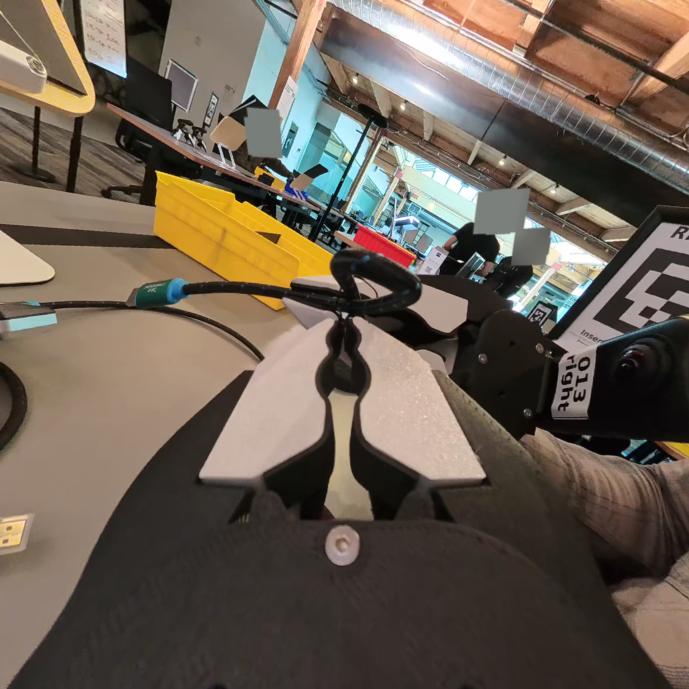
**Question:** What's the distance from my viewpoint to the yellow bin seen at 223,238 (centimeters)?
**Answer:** Somewhere near 47.8 centimeters.

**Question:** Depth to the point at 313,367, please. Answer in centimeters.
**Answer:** 9.5 centimeters, roughly.

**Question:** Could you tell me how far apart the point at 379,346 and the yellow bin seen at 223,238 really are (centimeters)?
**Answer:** approx 46.3 centimeters

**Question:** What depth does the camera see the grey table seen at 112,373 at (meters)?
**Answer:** It's roughly 0.246 meters from the lens.

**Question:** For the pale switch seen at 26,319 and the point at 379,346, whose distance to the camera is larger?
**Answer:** The pale switch seen at 26,319 is more distant.

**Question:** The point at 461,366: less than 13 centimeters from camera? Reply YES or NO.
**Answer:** NO

